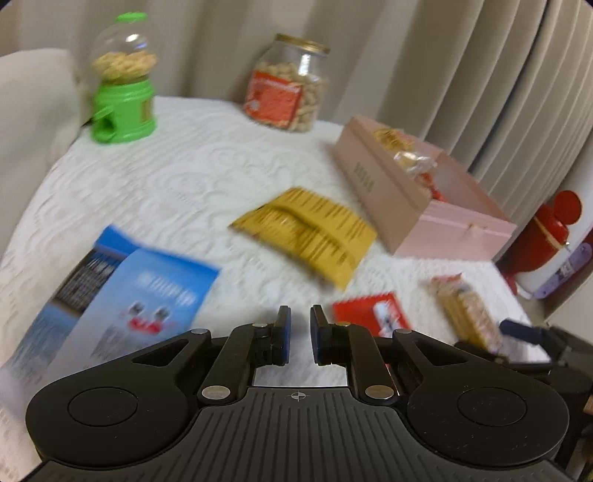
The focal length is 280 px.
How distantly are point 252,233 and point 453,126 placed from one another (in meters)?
0.528

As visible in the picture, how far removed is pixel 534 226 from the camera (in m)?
1.044

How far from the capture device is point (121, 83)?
21.6cm

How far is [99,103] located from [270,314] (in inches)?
11.12

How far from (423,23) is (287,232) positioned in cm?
53.1

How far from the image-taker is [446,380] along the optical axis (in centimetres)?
6.1

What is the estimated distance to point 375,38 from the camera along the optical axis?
0.384 m

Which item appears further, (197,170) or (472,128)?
(472,128)

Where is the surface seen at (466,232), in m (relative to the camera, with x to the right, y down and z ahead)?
(0.183, -0.015, 0.260)

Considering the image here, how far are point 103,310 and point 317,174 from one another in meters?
0.270

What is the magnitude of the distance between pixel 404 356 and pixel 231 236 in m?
0.161

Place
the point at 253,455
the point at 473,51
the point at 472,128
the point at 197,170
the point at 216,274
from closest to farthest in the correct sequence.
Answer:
the point at 253,455 < the point at 216,274 < the point at 197,170 < the point at 473,51 < the point at 472,128

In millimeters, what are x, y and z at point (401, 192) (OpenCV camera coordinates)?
(101, -51, 250)

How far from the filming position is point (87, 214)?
0.570 ft

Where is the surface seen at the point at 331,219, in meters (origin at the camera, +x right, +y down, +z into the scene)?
(0.028, -0.021, 0.220)

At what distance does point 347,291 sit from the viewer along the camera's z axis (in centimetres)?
20.8

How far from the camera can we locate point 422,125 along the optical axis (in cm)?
49.4

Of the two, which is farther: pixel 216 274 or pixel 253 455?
pixel 216 274

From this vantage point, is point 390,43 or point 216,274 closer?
point 216,274

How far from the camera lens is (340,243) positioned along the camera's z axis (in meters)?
0.207

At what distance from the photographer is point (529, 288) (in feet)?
4.020

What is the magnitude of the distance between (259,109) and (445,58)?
379mm

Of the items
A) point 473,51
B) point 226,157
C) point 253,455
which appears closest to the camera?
point 253,455
